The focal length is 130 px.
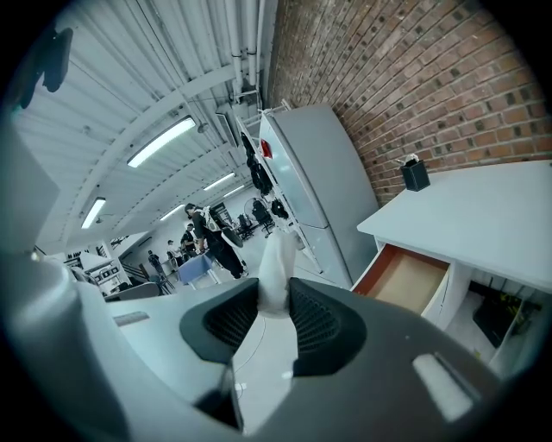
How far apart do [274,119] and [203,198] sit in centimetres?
448.9

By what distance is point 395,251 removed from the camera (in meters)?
0.461

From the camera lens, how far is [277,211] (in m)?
1.810

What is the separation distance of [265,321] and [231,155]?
4.143m

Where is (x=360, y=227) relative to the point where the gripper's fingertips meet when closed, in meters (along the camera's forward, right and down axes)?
(0.359, 0.340, -0.007)

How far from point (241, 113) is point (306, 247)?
2.339 metres

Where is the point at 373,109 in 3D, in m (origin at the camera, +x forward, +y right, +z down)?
(0.573, 0.616, -0.679)

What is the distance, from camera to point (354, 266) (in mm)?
868

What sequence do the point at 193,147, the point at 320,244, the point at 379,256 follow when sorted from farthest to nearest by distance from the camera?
the point at 193,147
the point at 320,244
the point at 379,256

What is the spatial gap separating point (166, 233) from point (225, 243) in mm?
3739

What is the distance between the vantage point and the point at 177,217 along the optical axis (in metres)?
4.005

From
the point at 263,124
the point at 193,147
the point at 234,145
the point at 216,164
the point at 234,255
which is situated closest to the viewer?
the point at 263,124

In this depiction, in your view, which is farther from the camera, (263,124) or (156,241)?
(156,241)

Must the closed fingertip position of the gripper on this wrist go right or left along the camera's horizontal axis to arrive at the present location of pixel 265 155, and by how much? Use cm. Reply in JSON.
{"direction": "left", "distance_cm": 8.4}

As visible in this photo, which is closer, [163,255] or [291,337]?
[291,337]

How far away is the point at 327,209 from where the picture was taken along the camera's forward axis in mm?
813

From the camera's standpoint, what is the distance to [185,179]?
3.405 m

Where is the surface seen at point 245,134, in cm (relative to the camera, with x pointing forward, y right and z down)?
(126.8, -33.6, -88.9)

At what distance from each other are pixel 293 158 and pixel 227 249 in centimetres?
187.9

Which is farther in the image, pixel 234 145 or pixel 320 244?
pixel 234 145

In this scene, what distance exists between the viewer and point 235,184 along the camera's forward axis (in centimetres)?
454.1

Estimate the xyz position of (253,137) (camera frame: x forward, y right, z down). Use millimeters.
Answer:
(1259, -246, -833)

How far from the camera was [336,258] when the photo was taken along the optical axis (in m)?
0.850

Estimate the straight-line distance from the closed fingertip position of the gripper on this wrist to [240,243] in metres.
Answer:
2.155

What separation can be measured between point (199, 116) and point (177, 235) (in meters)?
4.009

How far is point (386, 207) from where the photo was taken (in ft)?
1.558

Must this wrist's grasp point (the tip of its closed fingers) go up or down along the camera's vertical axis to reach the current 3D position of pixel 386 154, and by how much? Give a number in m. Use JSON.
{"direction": "up", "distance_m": 0.466}
